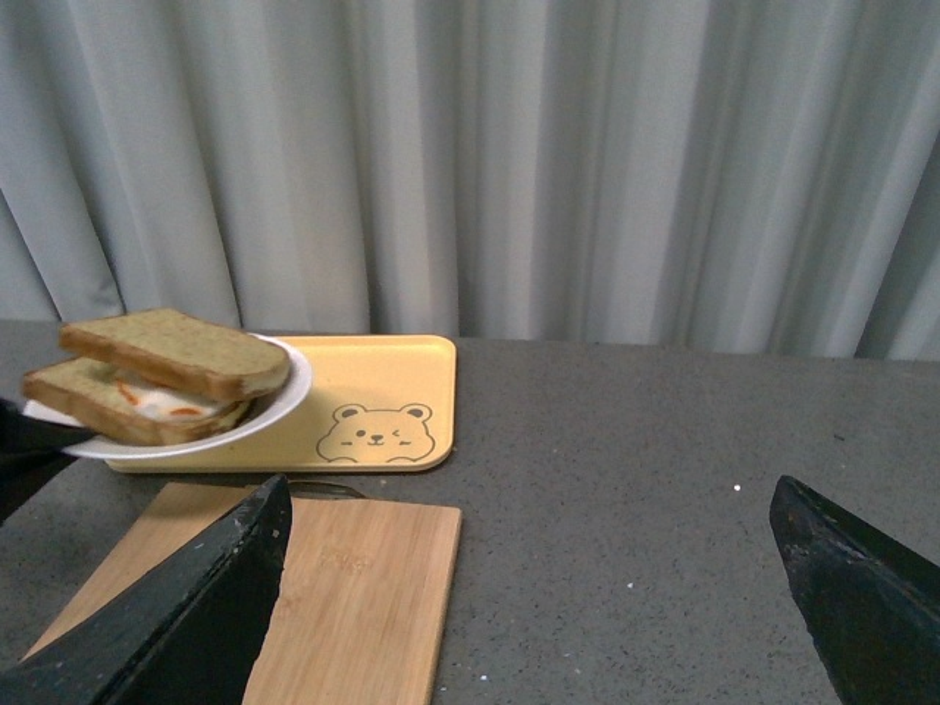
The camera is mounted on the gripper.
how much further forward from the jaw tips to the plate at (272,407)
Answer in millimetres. 290 mm
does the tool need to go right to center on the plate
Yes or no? no
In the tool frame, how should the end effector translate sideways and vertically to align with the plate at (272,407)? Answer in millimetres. left 160 mm, down 184 mm
